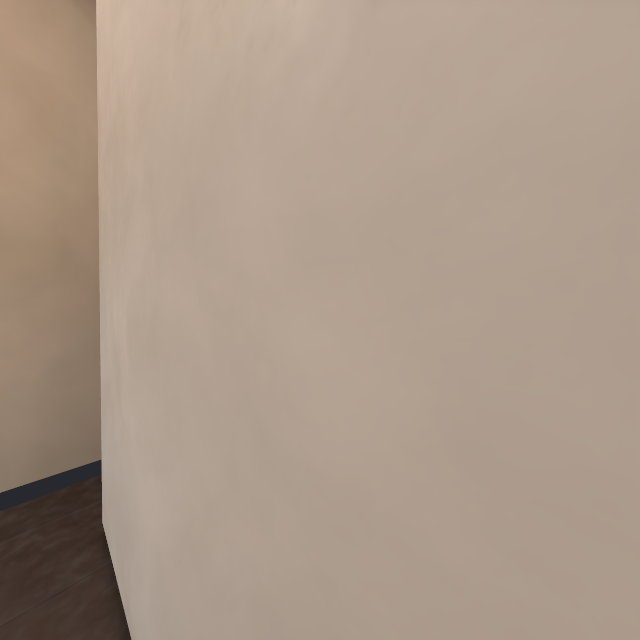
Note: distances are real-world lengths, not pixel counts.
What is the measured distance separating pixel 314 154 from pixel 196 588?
0.49m

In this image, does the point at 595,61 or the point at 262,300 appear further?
the point at 262,300

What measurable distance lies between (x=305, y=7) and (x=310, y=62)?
39 millimetres

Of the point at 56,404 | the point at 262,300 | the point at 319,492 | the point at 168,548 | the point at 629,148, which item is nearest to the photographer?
the point at 629,148

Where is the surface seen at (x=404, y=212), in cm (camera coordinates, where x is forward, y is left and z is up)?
(12.1, -4.2, 5.3)

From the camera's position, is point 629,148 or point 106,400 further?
point 106,400

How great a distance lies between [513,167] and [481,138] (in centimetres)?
1.9

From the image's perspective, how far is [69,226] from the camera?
1.10 meters

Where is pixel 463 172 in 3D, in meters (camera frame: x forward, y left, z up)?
(0.104, -0.061, 0.062)

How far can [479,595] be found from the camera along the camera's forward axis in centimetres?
10.2

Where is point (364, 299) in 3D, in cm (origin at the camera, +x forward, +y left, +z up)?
(13.7, -2.5, 1.1)

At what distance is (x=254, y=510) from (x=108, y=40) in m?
1.11

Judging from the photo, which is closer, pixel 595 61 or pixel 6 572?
pixel 595 61

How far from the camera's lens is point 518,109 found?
9.1 cm

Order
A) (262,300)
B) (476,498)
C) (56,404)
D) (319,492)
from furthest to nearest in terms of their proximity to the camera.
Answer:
1. (56,404)
2. (262,300)
3. (319,492)
4. (476,498)

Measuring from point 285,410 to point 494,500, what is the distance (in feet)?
0.42

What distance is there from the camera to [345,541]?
148 mm

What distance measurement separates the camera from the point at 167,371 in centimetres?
36.5

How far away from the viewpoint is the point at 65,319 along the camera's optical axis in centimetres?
110.5

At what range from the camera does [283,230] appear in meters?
0.18

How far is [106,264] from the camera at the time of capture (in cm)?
71.7

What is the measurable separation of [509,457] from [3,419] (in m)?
1.66

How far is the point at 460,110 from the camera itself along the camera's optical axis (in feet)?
0.34
